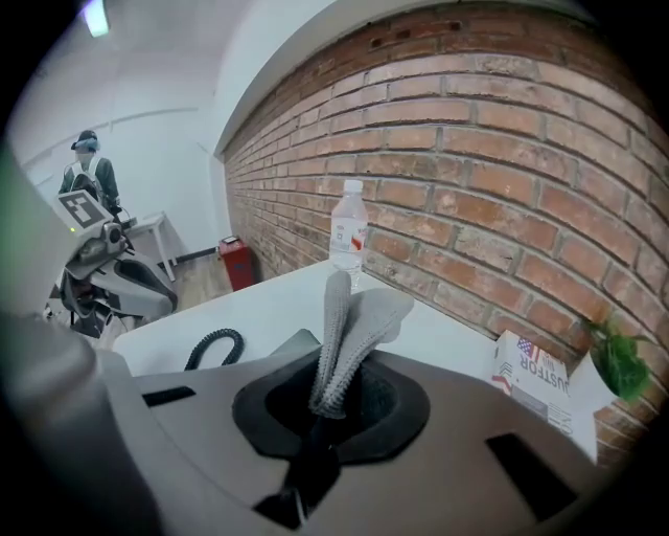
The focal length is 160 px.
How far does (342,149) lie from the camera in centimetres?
36.8

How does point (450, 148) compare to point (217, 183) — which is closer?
point (450, 148)

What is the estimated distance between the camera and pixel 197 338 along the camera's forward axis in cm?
20.1

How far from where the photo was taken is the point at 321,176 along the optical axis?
45.3cm

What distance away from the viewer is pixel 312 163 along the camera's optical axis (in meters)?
0.467

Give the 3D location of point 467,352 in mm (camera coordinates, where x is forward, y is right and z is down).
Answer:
(214, 234, 151)

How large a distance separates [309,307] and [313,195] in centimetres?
38.5

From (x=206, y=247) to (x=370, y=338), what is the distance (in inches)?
111.87

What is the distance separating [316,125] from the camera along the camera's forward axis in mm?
401

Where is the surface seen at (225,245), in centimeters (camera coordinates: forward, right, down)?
(110.3, -89.1, -17.8)

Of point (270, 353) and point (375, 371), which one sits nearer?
point (375, 371)

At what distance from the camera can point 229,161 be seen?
1384 millimetres

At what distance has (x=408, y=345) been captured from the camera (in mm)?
235

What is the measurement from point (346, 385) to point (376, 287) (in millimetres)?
324

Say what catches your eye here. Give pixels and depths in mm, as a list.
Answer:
- cloth (350, 320): 102 mm

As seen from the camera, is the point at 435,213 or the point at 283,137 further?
the point at 283,137

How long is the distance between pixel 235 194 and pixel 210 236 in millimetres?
1116

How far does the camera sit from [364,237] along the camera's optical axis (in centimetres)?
28.4
